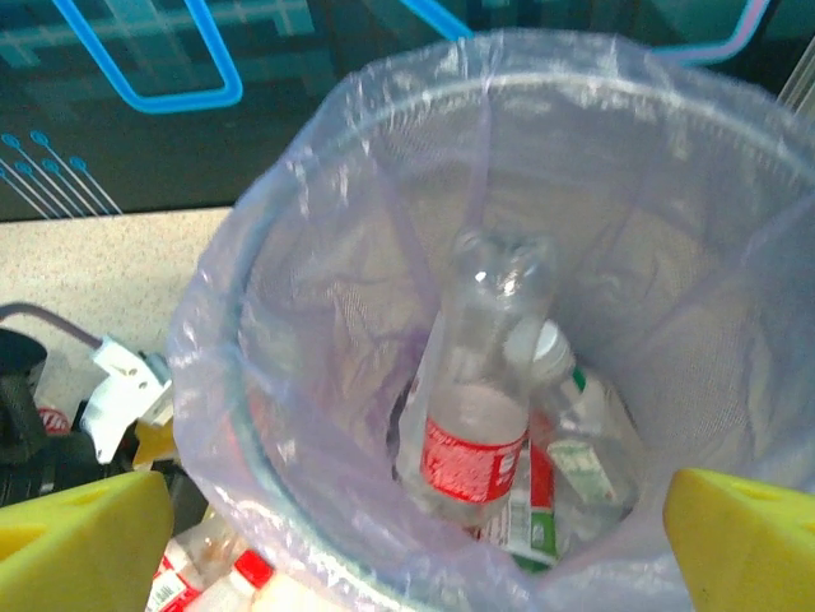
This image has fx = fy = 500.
In 'from the camera, the bottle at <581, 423> is on the ___ of the red cap at <247, 570>', which option is correct, right or left?
Right.
A person stands across from the camera looking straight at it. To that person, is the red cap at <247, 570> on the right or left side of the bottle at <581, 423>?
Right.
